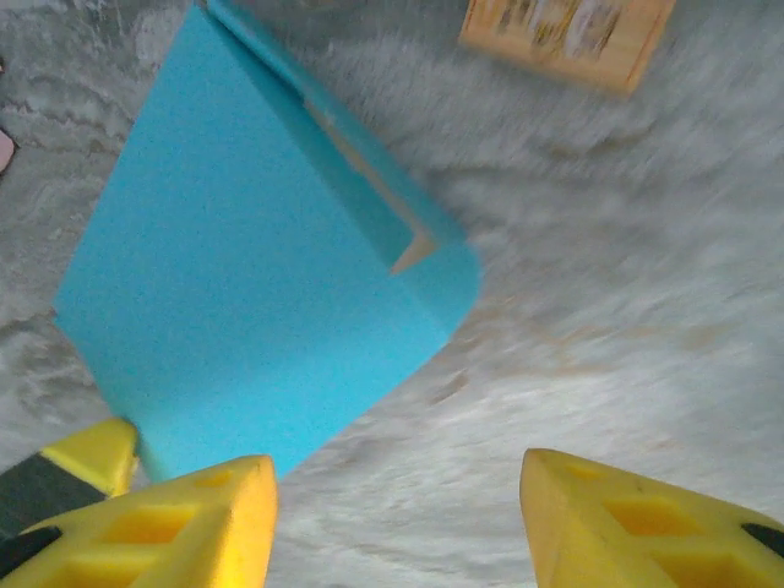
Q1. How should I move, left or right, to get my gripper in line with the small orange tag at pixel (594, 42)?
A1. right

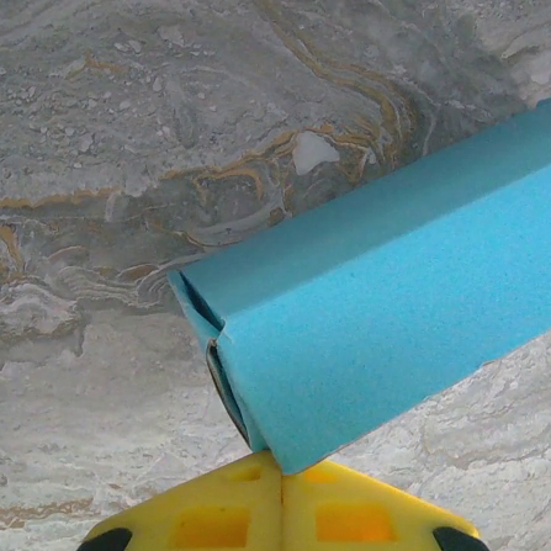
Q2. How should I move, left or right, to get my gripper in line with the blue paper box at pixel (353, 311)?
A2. right

